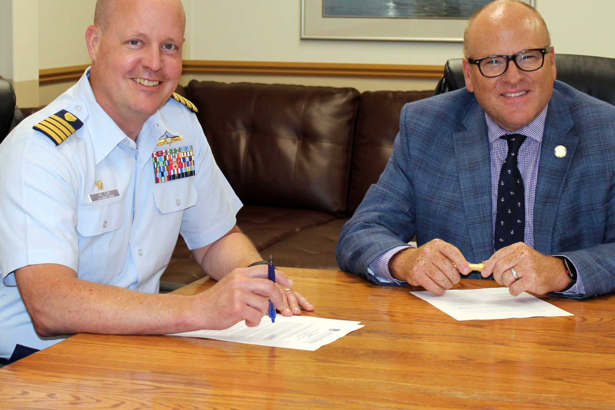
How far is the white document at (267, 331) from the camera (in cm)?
125.2
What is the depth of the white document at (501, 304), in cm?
141.7
